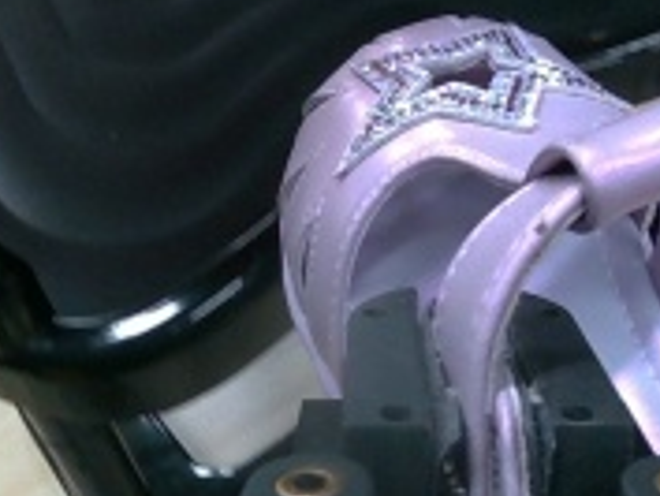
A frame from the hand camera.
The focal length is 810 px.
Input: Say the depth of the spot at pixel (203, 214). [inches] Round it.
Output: 8 inches or so.
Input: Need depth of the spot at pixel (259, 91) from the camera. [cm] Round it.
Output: Close to 23 centimetres.
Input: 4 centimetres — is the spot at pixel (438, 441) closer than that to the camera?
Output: no
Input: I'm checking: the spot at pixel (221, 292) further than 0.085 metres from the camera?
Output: yes
